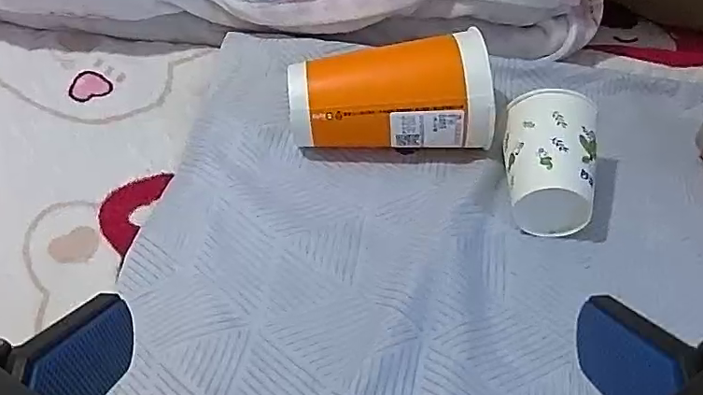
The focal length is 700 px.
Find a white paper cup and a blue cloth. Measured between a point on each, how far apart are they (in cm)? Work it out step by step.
White paper cup: at (549, 124), depth ≈ 43.1 cm
Blue cloth: at (351, 322), depth ≈ 38.4 cm
Offset in the image plane ≈ 16.9 cm
Depth offset = 43.1 - 38.4 = 4.7 cm
Straight-line distance = sqrt(offset in the image plane^2 + depth offset^2) = sqrt(16.9^2 + 4.7^2) = 17.5 cm
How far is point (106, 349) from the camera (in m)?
0.123
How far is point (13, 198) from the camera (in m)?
0.456
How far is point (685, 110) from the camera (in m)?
0.537
